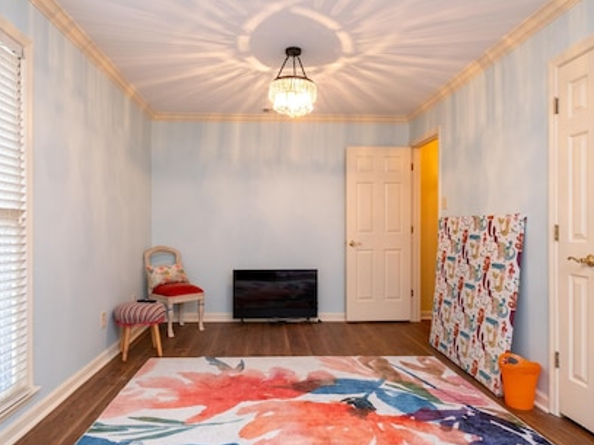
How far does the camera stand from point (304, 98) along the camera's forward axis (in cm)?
308

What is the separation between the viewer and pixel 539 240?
2.77m

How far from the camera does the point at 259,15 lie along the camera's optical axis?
107 inches

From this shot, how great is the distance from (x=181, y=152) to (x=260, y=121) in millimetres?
1054

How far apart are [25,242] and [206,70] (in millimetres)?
2133

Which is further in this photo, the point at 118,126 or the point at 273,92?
the point at 118,126

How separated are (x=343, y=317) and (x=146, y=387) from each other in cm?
276

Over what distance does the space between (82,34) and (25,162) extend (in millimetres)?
1215

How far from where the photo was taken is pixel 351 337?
434cm

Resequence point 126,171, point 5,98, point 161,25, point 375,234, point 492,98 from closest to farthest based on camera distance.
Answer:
point 5,98
point 161,25
point 492,98
point 126,171
point 375,234

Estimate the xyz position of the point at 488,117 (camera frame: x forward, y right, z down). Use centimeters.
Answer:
(341, 155, -86)

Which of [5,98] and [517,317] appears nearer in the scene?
[5,98]

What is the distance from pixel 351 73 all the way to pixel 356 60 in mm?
285

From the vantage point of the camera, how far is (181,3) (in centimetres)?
255

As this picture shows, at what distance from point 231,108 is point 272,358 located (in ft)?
9.31

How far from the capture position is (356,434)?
7.47 feet

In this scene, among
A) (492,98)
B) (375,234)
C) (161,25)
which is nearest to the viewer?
(161,25)

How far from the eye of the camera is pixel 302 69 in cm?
357

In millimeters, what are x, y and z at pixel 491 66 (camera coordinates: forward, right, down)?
(3369, 1558, -1258)

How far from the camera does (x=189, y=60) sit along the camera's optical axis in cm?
341

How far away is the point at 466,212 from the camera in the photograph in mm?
3768

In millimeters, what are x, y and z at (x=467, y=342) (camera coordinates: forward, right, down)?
(3371, 1384, 976)

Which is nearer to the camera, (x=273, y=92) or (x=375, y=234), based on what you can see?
(x=273, y=92)
